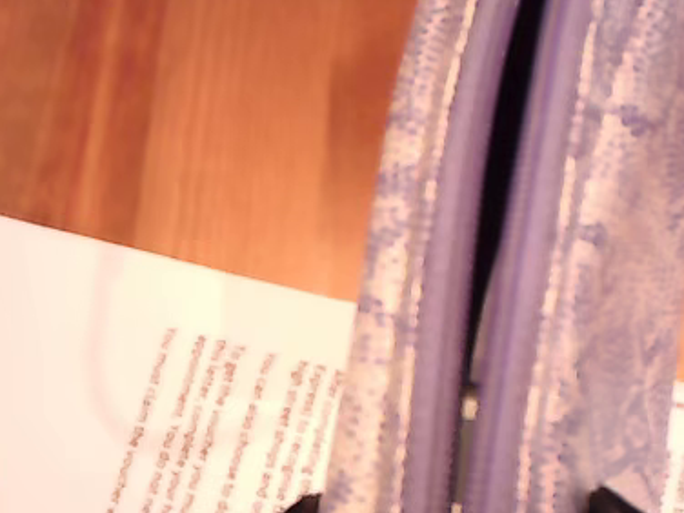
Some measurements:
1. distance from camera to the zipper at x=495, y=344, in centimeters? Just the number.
10.5
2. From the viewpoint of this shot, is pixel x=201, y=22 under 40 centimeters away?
Yes.
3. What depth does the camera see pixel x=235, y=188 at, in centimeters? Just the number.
22.2
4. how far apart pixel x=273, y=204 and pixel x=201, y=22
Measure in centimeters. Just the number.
5.9
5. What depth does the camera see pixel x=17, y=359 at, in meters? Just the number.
0.214
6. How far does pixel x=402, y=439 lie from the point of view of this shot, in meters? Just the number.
0.101
